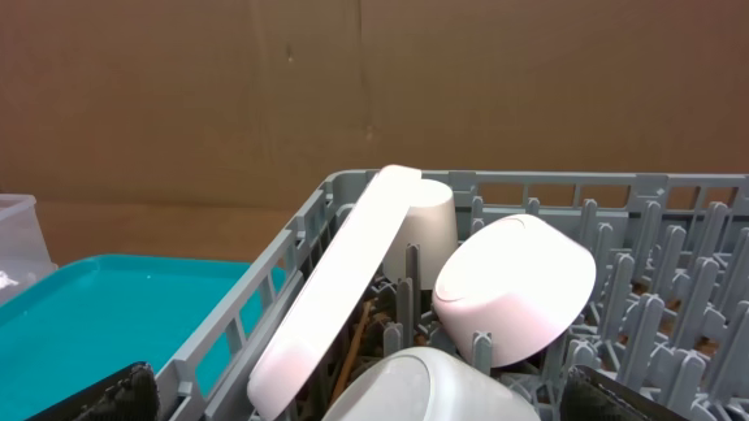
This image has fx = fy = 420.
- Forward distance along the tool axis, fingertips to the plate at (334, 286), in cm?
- 10 cm
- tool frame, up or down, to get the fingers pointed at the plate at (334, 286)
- down
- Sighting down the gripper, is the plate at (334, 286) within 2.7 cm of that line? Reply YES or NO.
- NO
